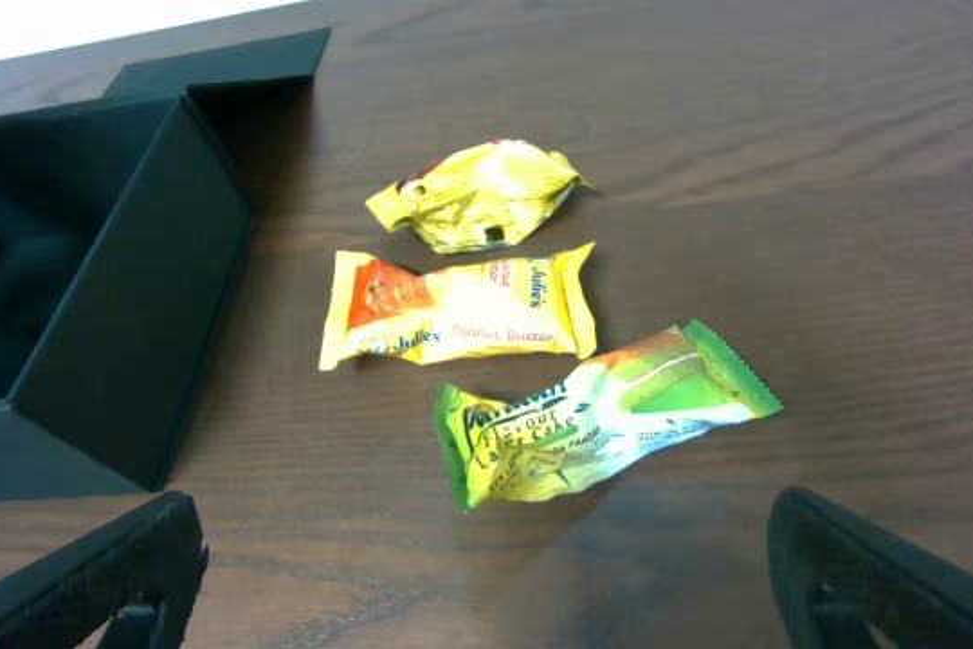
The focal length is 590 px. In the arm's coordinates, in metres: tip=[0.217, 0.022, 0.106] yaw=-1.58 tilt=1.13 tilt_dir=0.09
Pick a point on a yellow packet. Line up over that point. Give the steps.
Yellow packet: at (494, 307)
Spot straight below the gripper: below the picture
Error right in the picture ≈ -0.012 m
Error up in the picture ≈ 0.133 m
Picture right, in the arm's axes = (cos(yaw), sin(yaw)) = (cos(-1.58), sin(-1.58)) = (-0.009, -1.000)
Picture up, in the arm's axes = (-sin(yaw), cos(yaw)) = (1.000, -0.009)
Move = error right × picture right + error up × picture up = -0.012 × (-0.009, -1.000) + 0.133 × (1.000, -0.009) = (0.133, 0.011) m
Target = tip + move = (0.217, 0.022) + (0.133, 0.011) = (0.350, 0.033) m
Length of the move = √(0.133² + 0.011²) = 0.133 m
Lined up already (within 0.02 m)? 0.133 ≥ 0.02, so no
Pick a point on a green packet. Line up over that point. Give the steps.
Green packet: at (651, 393)
Spot straight below the gripper: below the picture
Error right in the picture ≈ 0.044 m
Error up in the picture ≈ 0.081 m
Picture right, in the arm's axes = (cos(yaw), sin(yaw)) = (cos(-1.58), sin(-1.58)) = (-0.009, -1.000)
Picture up, in the arm's axes = (-sin(yaw), cos(yaw)) = (1.000, -0.009)
Move = error right × picture right + error up × picture up = 0.044 × (-0.009, -1.000) + 0.081 × (1.000, -0.009) = (0.081, -0.045) m
Target = tip + move = (0.217, 0.022) + (0.081, -0.045) = (0.298, -0.023) m
Length of the move = √(0.081² + (-0.045)²) = 0.093 m
Lined up already (within 0.02 m)? 0.093 ≥ 0.02, so no
